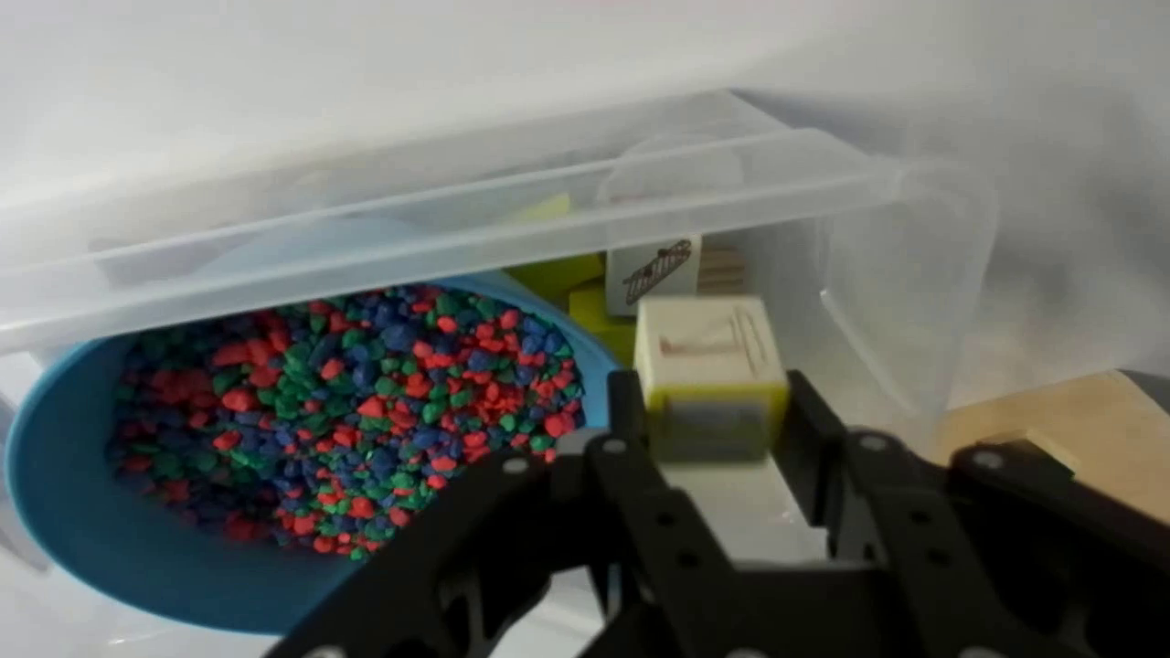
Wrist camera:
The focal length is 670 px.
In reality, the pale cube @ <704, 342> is 3.3 centimetres wide.
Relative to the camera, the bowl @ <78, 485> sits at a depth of 19.1 centimetres.
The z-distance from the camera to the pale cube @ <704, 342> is 16.0 centimetres.
